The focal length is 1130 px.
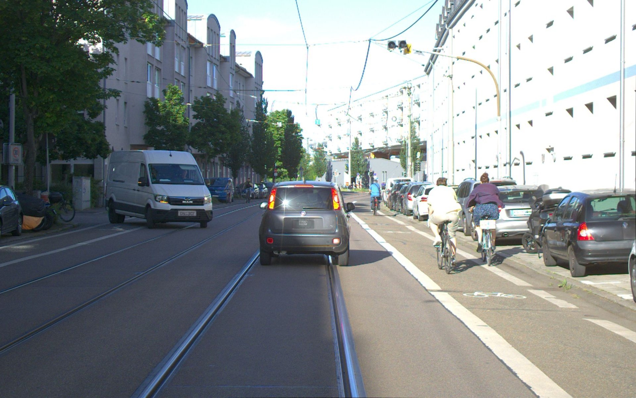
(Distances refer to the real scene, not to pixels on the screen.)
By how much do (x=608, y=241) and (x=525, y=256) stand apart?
17.3ft

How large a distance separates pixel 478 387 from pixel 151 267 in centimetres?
1175

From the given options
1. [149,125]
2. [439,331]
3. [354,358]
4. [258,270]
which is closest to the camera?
[354,358]

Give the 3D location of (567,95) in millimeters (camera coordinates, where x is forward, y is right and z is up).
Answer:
(36628, 8118, 3201)

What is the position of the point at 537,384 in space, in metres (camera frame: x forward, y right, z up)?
(8.93, 1.75, -1.48)

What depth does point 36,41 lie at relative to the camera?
34.9 metres

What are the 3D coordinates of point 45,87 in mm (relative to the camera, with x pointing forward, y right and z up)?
(36591, -8714, 3445)

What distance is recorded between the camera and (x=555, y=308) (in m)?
14.6

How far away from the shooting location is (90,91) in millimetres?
36329

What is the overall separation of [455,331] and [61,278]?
7782 millimetres

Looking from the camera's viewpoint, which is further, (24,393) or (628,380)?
(628,380)

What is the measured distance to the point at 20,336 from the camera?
11.0m

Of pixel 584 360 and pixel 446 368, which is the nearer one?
pixel 446 368

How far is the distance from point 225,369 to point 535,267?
13.1 metres

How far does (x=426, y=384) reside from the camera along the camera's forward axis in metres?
8.68

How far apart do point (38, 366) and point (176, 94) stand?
62.2 m

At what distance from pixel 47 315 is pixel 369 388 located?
212 inches

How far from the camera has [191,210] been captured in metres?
35.9

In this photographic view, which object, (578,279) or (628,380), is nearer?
(628,380)

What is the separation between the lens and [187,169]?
38.3 m

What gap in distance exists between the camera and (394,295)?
15434 millimetres

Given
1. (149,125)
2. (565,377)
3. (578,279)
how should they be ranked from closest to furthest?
(565,377), (578,279), (149,125)

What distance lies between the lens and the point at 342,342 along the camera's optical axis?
435 inches
